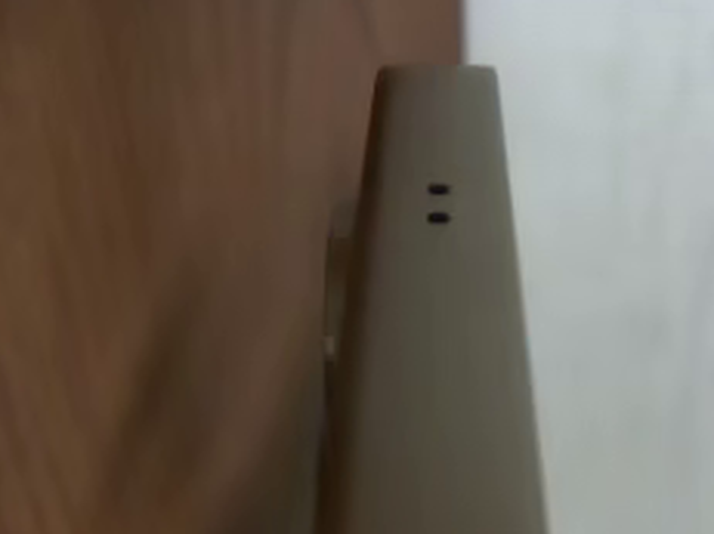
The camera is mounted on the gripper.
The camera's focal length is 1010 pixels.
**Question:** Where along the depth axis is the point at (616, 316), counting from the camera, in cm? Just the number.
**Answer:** 53.8

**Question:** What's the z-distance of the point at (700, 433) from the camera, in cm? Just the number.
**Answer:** 54.5

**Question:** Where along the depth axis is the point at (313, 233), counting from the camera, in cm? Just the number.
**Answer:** 46.6

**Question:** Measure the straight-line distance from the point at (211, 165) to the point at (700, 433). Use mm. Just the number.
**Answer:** 316

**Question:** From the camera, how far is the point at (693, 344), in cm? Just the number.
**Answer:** 51.5

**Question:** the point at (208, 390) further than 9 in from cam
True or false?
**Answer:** True

